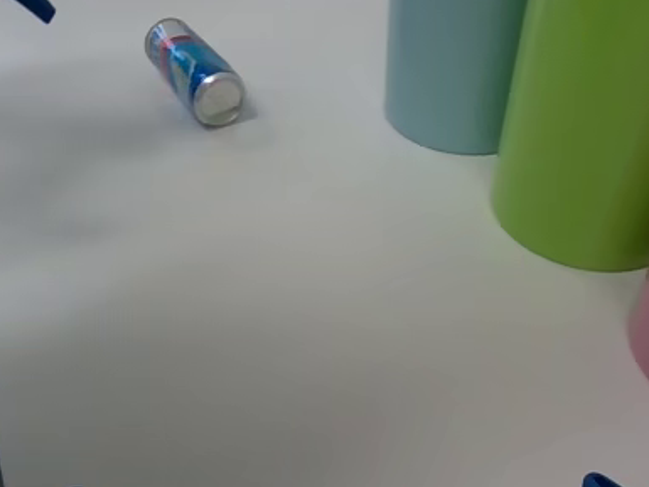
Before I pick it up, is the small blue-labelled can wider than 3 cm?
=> yes
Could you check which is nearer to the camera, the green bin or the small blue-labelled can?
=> Between the small blue-labelled can and the green bin, the nearer to the camera turns out to be the green bin.
